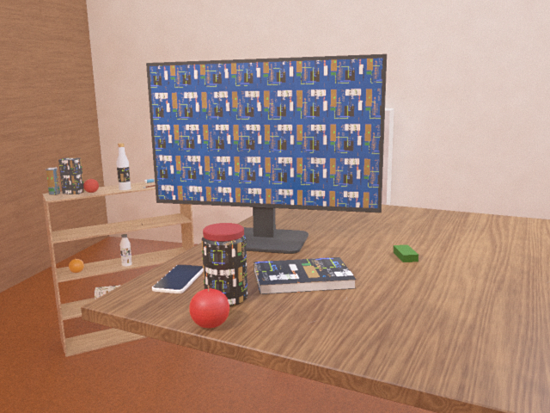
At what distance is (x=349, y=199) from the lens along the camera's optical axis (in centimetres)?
130.3

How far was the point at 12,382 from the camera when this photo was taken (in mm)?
2387

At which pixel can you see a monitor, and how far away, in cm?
[270, 137], 131.0 cm

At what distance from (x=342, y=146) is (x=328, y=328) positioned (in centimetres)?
50.7

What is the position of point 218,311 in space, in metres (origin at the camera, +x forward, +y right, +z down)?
(0.893, -0.096, 0.179)

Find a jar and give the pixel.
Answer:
(225,261)

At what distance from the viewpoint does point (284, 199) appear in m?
1.341

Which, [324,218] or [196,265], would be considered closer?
[196,265]

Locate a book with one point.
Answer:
(302, 275)

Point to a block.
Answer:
(406, 253)

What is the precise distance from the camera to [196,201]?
1.400 metres

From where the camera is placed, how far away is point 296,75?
4.129 feet

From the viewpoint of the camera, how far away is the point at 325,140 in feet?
4.203

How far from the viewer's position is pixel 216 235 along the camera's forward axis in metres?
0.965

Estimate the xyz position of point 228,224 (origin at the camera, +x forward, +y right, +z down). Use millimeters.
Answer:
(1022, -91, 36)

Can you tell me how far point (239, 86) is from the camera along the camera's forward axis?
129.6 centimetres

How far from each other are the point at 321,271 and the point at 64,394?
5.631 ft

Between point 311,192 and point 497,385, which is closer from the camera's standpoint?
point 497,385

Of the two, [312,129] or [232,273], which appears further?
[312,129]

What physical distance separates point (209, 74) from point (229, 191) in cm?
30.0

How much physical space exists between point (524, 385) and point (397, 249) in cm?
53.3
